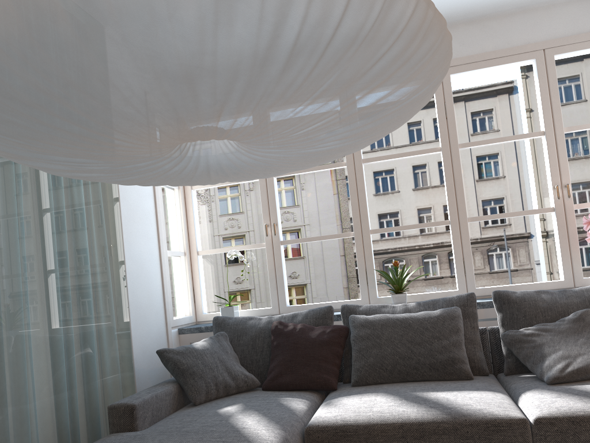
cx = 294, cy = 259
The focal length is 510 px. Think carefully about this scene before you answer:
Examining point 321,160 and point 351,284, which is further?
point 351,284

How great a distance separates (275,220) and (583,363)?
227cm

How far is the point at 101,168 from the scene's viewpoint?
1530mm

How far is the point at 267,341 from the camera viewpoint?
126 inches

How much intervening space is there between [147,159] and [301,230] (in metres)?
60.3

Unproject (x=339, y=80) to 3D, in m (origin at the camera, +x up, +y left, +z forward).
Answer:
(0.41, -0.10, 1.15)

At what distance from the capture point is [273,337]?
3141mm

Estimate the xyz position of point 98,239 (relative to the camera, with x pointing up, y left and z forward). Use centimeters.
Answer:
(12, 112, 291)

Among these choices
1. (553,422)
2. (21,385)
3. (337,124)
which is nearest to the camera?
(337,124)

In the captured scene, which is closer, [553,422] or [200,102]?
[200,102]

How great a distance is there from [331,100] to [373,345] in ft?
6.30

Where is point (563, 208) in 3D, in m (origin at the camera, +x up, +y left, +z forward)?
(0.35, -1.82, 3.46)

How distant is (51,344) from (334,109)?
190 centimetres

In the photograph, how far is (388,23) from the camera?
1065 millimetres

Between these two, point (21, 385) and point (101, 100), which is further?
point (21, 385)

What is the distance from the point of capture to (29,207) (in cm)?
241

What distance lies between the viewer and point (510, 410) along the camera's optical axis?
218cm

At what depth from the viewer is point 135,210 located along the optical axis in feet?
11.0

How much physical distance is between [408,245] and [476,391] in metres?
56.7

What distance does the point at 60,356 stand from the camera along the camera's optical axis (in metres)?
2.50

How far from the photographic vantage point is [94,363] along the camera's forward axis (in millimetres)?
2750

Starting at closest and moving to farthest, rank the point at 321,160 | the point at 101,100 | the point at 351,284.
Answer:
1. the point at 101,100
2. the point at 321,160
3. the point at 351,284

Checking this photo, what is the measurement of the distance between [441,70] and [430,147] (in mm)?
58261
